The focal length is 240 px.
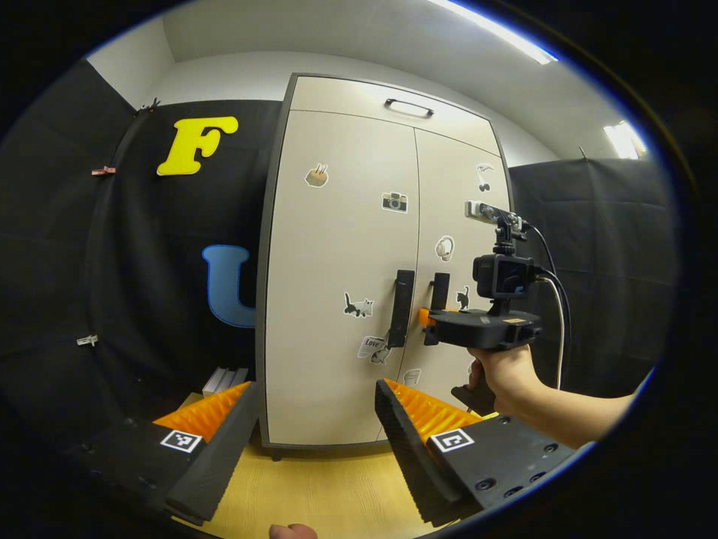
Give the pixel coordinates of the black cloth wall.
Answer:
(64, 262)

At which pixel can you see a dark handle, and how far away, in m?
(408, 107), 0.434 m

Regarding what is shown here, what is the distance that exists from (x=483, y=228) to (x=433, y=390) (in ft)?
1.39

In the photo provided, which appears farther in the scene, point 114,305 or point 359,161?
point 114,305

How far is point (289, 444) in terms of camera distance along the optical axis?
0.40m

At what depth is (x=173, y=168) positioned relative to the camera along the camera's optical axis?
587 millimetres

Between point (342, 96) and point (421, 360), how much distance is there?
658mm

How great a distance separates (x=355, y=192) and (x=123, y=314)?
2.948ft

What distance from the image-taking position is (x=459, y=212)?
458mm

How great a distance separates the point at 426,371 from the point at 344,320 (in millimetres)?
235

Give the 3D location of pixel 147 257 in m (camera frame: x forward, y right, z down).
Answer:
(0.572, -0.702, -0.050)

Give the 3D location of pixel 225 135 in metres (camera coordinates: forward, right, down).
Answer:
(0.652, -0.464, -0.577)

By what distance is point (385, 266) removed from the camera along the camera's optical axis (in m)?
0.42

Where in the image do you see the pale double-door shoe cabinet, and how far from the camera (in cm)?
(333, 247), 39.4 cm

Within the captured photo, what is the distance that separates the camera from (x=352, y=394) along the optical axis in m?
0.42

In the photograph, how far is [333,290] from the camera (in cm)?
39.8

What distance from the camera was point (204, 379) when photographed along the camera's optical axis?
65.2 centimetres

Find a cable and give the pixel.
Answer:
(559, 314)

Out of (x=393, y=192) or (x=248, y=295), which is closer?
(x=393, y=192)

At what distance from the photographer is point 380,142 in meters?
0.41
